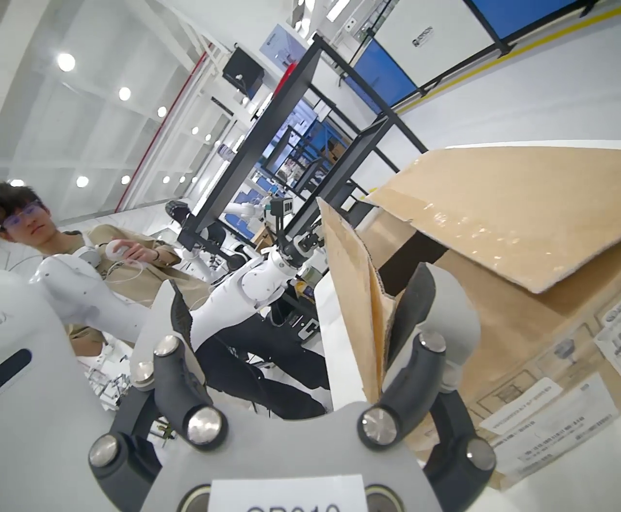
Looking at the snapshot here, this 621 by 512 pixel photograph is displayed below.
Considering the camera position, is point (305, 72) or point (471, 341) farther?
point (305, 72)

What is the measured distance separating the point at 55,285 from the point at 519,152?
0.723 m

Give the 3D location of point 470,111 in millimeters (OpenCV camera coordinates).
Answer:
(1429, -1233, 1932)

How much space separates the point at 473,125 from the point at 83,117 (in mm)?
5587

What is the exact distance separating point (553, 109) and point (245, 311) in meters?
1.926

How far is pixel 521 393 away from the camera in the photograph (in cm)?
13.2

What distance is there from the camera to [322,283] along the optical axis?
0.744 meters

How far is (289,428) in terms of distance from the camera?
0.062m

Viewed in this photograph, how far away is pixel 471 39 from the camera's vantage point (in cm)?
212.3

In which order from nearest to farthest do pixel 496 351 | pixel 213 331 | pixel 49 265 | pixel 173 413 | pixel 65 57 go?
pixel 173 413
pixel 496 351
pixel 49 265
pixel 213 331
pixel 65 57

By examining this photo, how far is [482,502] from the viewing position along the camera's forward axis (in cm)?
20.1

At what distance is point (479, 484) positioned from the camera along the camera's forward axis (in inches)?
2.38

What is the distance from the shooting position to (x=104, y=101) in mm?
3831

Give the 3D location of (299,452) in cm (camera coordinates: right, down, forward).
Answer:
(-0.2, 5.0, 5.9)

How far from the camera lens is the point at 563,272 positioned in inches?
4.27

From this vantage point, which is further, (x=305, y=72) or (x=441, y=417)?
(x=305, y=72)

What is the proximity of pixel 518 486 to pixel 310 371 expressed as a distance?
88.7 cm

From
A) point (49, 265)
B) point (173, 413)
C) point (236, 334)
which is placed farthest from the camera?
point (236, 334)

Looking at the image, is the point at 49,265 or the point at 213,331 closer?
the point at 49,265

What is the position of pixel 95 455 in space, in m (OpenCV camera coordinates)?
(-0.059, 0.056, 0.060)

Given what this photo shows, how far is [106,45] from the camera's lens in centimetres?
324.7

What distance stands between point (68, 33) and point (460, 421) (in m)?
5.170

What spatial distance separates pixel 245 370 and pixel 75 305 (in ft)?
1.825
